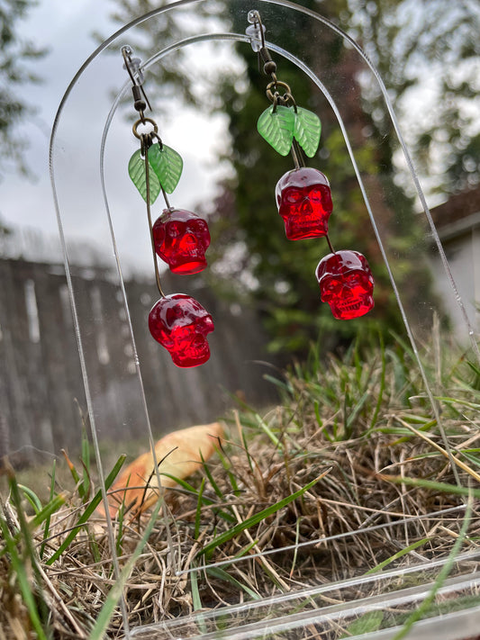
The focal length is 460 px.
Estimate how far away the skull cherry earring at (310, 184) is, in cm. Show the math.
Edges: (248, 13), (350, 320)
True size ≈ 6.6 cm
Apparent size = √((350 − 248)² + (320 − 13)²) = 324 px
Distance from the camera = focal length × true size / apparent size = 460 × 6.6 / 324 = 9.4 cm
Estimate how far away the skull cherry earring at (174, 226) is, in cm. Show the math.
Edges: (132, 50), (174, 364)
True size ≈ 6.3 cm
Apparent size = √((174 − 132)² + (364 − 50)²) = 317 px
Distance from the camera = focal length × true size / apparent size = 460 × 6.3 / 317 = 9.1 cm
